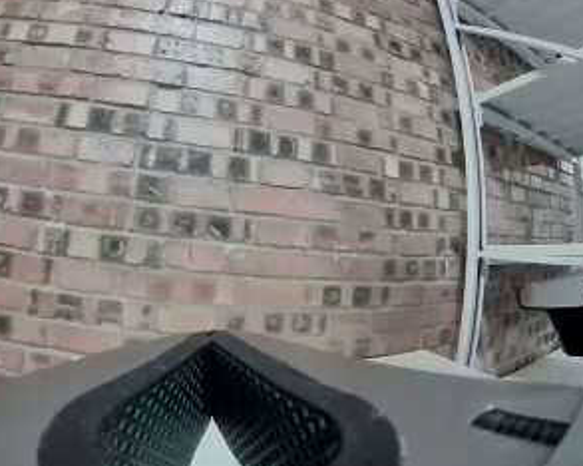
depth of the spot at 122,228 - 49.0 cm
measured depth of the spot at 404,285 - 76.2 cm
viewer distance to the spot at 26,265 - 41.6 cm
the spot at 156,307 distance to camera - 52.1 cm
further back: the spot at 62,126 or the spot at 377,70 - The spot at 377,70
spatial distance the spot at 156,307 to the spot at 122,228 - 16.2 cm
the spot at 273,128 depth estimate - 61.2 cm
3D dist the spot at 62,126 to the spot at 26,265 - 27.7 cm
